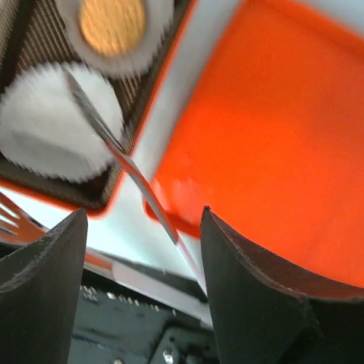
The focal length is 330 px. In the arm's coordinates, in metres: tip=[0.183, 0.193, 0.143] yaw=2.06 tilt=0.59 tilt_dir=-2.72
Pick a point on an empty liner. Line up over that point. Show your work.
Empty liner: pixel (50, 121)
Spot straight below the gripper: (137, 154)
Error right in the picture ≈ -0.069 m
Error up in the picture ≈ 0.030 m
Picture right, in the arm's axes = (cos(yaw), sin(yaw)) = (cos(2.06), sin(2.06)) = (-0.470, 0.883)
Picture up, in the arm's axes = (-sin(yaw), cos(yaw)) = (-0.883, -0.470)
Move = error right × picture right + error up × picture up = -0.069 × (-0.470, 0.883) + 0.030 × (-0.883, -0.470) = (0.006, -0.075) m
Goal = tip + move = (0.183, 0.193) + (0.006, -0.075) = (0.189, 0.118) m
Distance to move = √(0.006² + (-0.075)²) = 0.075 m
Lined up already (within 0.02 m)? 0.075 ≥ 0.02, so no
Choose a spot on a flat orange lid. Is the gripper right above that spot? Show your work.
Flat orange lid: pixel (316, 136)
Spot straight below the gripper: (137, 154)
Error right in the picture ≈ 0.155 m
Error up in the picture ≈ 0.015 m
Picture right, in the arm's axes = (cos(yaw), sin(yaw)) = (cos(2.06), sin(2.06)) = (-0.470, 0.883)
Picture up, in the arm's axes = (-sin(yaw), cos(yaw)) = (-0.883, -0.470)
Move = error right × picture right + error up × picture up = 0.155 × (-0.470, 0.883) + 0.015 × (-0.883, -0.470) = (-0.086, 0.130) m
Goal = tip + move = (0.183, 0.193) + (-0.086, 0.130) = (0.097, 0.323) m
Distance to move = √((-0.086)² + 0.130²) = 0.156 m
Lined up (within 0.02 m)? 0.156 ≥ 0.02, so no
